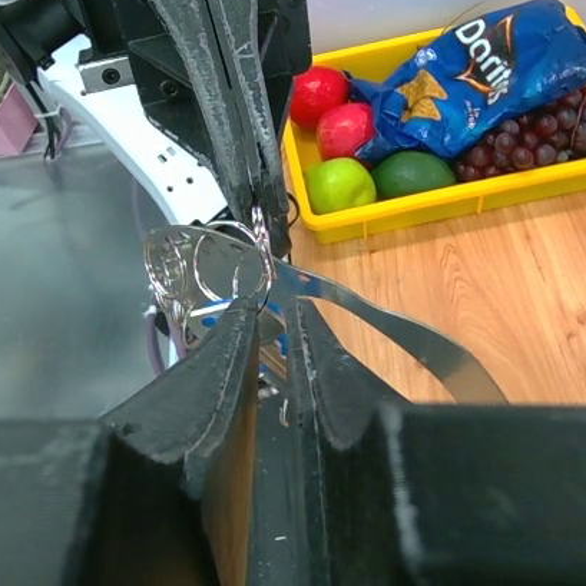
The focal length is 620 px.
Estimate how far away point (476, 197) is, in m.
0.634
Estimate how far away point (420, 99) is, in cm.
67.4
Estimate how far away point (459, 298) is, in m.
0.613
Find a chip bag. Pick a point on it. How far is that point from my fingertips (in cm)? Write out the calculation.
Where the fingertips would meet: pixel (248, 313), depth ≈ 14.9 cm
Chip bag: pixel (490, 63), depth ≈ 66.3 cm
Forward = object depth - fingertip depth = 66.3 - 14.9 = 51.4 cm
Right of the fingertips ≈ 24.1 cm
Down from the fingertips ≈ -20.7 cm
Straight-line distance = √(forward² + right² + down²) = √(51.4² + 24.1² + (-20.7)²) = 60.4 cm
